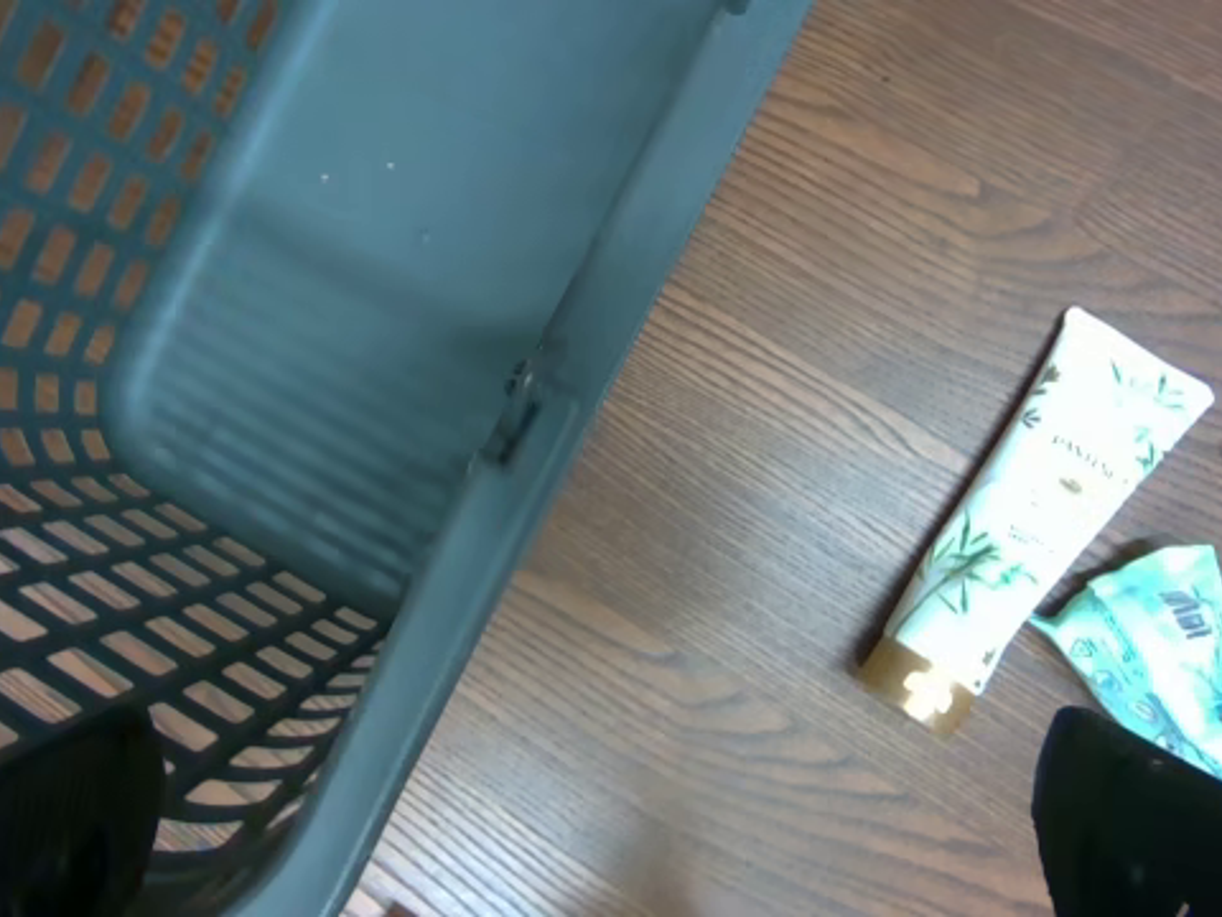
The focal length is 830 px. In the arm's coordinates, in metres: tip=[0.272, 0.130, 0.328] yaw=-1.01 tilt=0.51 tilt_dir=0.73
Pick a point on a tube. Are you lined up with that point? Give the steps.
Tube: at (1111, 406)
Where the gripper would land: (646, 558)
Offset right in the image: about 0.221 m
Offset up in the image: about 0.076 m
Image right, in the arm's axes = (cos(yaw), sin(yaw)) = (cos(-1.01), sin(-1.01)) = (0.532, -0.847)
Image up, in the arm's axes = (-sin(yaw), cos(yaw)) = (0.847, 0.532)
Move = offset right * image right + offset up * image up = 0.221 * (0.532, -0.847) + 0.076 * (0.847, 0.532) = (0.182, -0.147) m
New position = tip + move = (0.272, 0.130) + (0.182, -0.147) = (0.454, -0.017) m
Distance to move = sqrt(0.182^2 + (-0.147)^2) = 0.234 m
Lined up (within 0.02 m)? 0.234 >= 0.02, so no
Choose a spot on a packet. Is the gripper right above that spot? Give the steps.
Packet: at (1139, 632)
Where the gripper would land: (646, 558)
Offset right in the image: about 0.226 m
Offset up in the image: about -0.030 m
Image right, in the arm's axes = (cos(yaw), sin(yaw)) = (cos(-1.01), sin(-1.01)) = (0.532, -0.847)
Image up, in the arm's axes = (-sin(yaw), cos(yaw)) = (0.847, 0.532)
Move = offset right * image right + offset up * image up = 0.226 * (0.532, -0.847) + (-0.030) * (0.847, 0.532) = (0.095, -0.207) m
New position = tip + move = (0.272, 0.130) + (0.095, -0.207) = (0.367, -0.077) m
Distance to move = sqrt(0.095^2 + (-0.207)^2) = 0.228 m
Lined up (within 0.02 m)? 0.228 >= 0.02, so no
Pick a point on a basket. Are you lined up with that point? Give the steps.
Basket: at (222, 253)
Where the gripper would land: (646, 558)
Offset right in the image: about -0.238 m
Offset up in the image: about 0.167 m
Image right, in the arm's axes = (cos(yaw), sin(yaw)) = (cos(-1.01), sin(-1.01)) = (0.532, -0.847)
Image up, in the arm's axes = (-sin(yaw), cos(yaw)) = (0.847, 0.532)
Move = offset right * image right + offset up * image up = -0.238 * (0.532, -0.847) + 0.167 * (0.847, 0.532) = (0.015, 0.290) m
New position = tip + move = (0.272, 0.130) + (0.015, 0.290) = (0.287, 0.420) m
Distance to move = sqrt(0.015^2 + 0.290^2) = 0.290 m
Lined up (within 0.02 m)? 0.290 >= 0.02, so no
